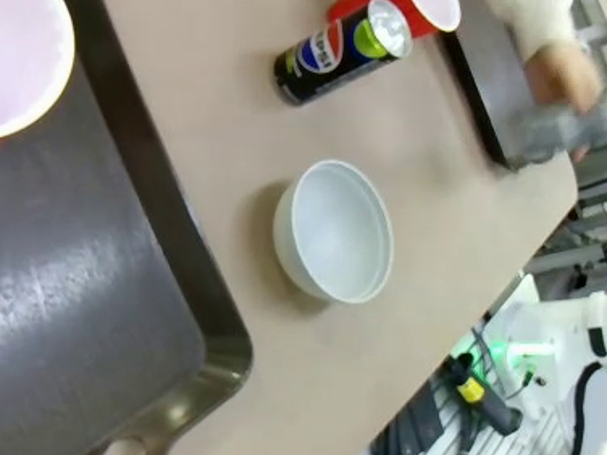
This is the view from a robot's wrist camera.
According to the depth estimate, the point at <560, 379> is 0.919 m from the camera.
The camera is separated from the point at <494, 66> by 0.794 m.
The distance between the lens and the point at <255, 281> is 0.455 m.
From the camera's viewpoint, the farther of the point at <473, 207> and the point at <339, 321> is the point at <473, 207>.
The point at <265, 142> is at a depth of 0.492 m.
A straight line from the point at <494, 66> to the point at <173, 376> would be 0.639 m long.
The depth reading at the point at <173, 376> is 0.392 m.
